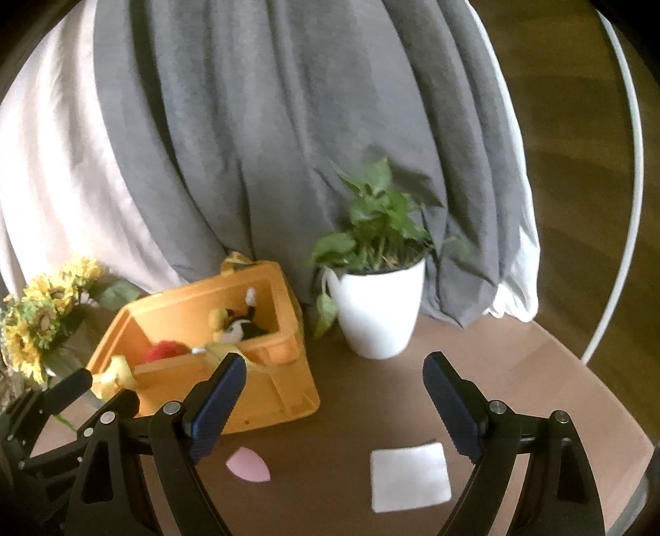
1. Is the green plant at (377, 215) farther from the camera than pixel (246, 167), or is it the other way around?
pixel (246, 167)
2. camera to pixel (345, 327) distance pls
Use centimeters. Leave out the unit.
36.2
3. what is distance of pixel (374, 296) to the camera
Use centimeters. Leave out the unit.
29.7
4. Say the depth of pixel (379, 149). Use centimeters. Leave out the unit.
32.2
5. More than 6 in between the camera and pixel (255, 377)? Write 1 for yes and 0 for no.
1
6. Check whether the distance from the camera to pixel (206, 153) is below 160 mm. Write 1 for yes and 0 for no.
0
